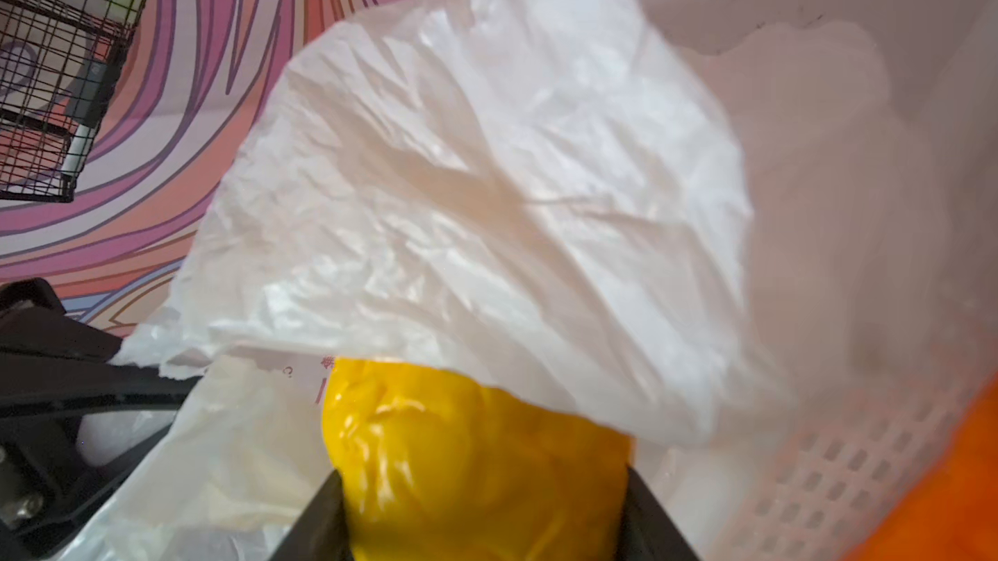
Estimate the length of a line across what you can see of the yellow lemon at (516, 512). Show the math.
Physical size ≈ 4.8 cm
Edge pixels: (342, 481), (616, 531)
Size in the image = √((616 - 342)² + (531 - 481)²) = 279 px
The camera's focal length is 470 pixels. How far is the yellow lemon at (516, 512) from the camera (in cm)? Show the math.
Depth = focal length × physical size / size in the image = 470 × 4.8 / 279 = 8.1 cm
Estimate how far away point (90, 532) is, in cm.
13.6
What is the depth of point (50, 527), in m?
0.151
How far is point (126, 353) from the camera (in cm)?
15.2
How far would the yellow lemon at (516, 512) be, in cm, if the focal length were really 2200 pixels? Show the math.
Depth = focal length × physical size / size in the image = 2200 × 4.8 / 279 = 37.8 cm
